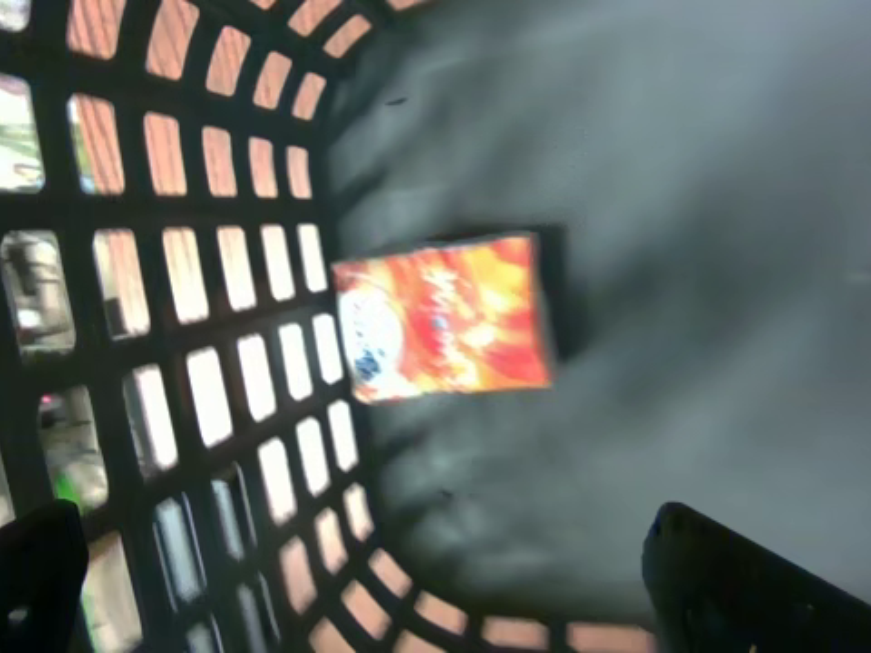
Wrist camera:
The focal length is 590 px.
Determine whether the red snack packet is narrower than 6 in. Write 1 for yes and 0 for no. 1
